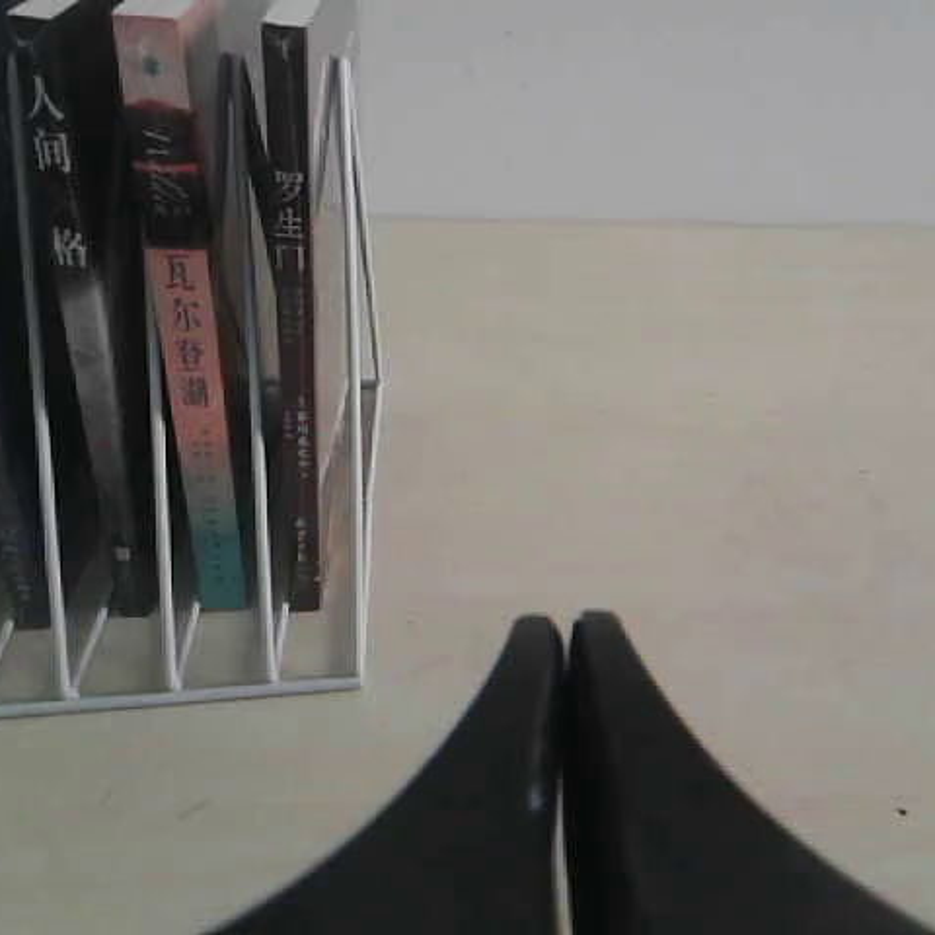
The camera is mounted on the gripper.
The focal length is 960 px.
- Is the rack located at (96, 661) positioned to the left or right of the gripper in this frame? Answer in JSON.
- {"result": "left"}
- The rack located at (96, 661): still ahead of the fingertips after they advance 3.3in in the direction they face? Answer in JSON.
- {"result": true}
